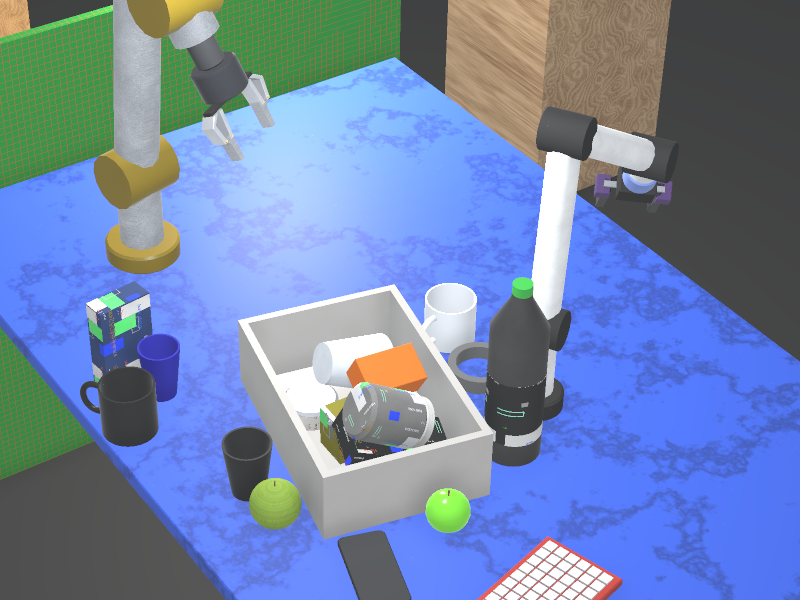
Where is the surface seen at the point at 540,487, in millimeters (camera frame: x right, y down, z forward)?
(208, 278, 2761)

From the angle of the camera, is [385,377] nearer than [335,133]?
Yes

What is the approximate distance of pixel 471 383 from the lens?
9.570ft

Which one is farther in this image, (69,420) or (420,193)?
(69,420)

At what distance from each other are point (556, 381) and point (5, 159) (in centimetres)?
110.6

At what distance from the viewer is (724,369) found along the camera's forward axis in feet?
9.797

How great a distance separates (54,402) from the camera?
3.703 m

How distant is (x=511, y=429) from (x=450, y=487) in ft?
0.427

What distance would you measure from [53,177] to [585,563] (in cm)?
131.9

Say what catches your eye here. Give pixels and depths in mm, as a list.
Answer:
- box (118, 327): 2843 mm
- mug (450, 316): 2961 mm

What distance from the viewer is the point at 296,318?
289.8 cm

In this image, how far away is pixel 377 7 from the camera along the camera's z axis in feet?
11.990

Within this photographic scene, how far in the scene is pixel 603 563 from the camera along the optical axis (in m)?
2.639

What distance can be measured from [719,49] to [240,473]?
2855 millimetres

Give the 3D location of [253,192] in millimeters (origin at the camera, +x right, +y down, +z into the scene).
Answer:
(-264, -194, 3361)

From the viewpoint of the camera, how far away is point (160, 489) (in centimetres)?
274.4

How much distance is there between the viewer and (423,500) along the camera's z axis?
8.856ft

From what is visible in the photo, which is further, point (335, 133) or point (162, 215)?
point (335, 133)
